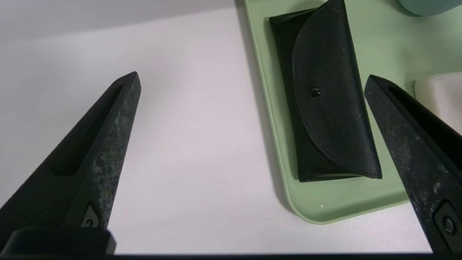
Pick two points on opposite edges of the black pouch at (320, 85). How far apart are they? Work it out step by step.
Physical size ~ 16.0 cm
Edges: (304, 11), (340, 178)
Size in pixels = sqrt((340 - 304)**2 + (178 - 11)**2) = 171 px
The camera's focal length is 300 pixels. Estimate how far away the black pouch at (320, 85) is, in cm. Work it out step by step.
Depth = focal length * physical size / size in pixels = 300 * 16.0 / 171 = 28.1 cm
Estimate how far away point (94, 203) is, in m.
0.079
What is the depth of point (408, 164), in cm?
9.5
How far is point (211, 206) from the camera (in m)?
0.282
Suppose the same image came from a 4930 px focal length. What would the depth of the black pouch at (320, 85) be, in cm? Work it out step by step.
Depth = focal length * physical size / size in pixels = 4930 * 16.0 / 171 = 461.3 cm
